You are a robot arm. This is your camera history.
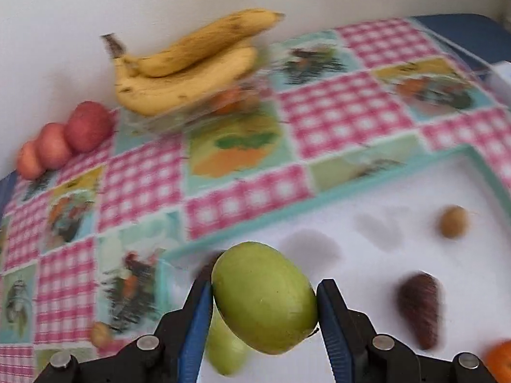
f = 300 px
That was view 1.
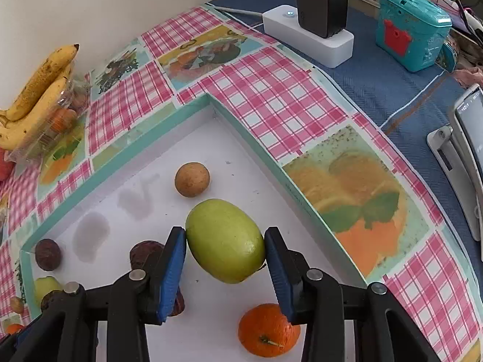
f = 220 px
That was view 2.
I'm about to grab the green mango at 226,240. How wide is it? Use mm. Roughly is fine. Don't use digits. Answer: thirty-seven millimetres
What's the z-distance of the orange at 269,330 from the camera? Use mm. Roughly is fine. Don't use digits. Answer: ninety-seven millimetres
